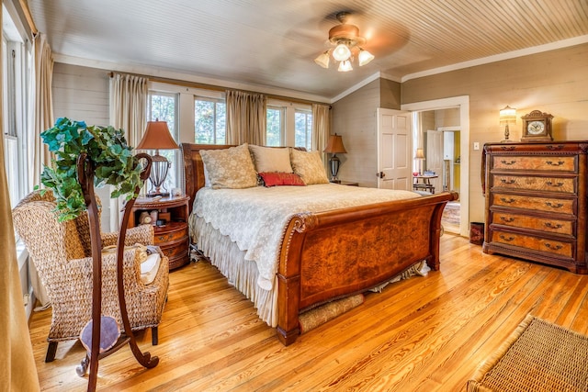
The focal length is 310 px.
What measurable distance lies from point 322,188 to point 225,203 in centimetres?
109

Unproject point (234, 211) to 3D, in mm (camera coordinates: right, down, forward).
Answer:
(-493, 130, 2600)

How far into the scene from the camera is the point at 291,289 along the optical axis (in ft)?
6.30

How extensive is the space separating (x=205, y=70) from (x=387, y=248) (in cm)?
316

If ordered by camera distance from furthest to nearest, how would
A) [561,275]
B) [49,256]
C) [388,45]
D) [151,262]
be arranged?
[388,45], [561,275], [151,262], [49,256]

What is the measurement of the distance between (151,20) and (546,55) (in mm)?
4355

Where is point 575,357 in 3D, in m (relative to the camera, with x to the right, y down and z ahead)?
(1.26, 0.72, 1.40)

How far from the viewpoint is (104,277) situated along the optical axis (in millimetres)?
1700

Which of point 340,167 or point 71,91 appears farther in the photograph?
point 340,167

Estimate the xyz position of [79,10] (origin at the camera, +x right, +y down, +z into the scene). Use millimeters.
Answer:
(-1834, -1587, 2674)

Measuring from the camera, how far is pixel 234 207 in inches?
104

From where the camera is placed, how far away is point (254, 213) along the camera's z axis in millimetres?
2275

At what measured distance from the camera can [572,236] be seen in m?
3.17

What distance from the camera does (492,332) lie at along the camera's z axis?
6.73ft

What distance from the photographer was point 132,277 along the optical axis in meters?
1.78

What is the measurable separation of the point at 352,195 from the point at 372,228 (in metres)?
0.40

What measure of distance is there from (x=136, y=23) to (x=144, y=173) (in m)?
2.13

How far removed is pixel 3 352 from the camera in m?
0.79

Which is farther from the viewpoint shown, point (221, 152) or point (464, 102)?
point (464, 102)

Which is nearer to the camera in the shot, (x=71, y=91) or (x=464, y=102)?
(x=71, y=91)

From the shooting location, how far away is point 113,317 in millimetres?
1769

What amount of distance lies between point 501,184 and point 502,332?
2.16 m

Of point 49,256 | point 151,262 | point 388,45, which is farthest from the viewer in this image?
point 388,45
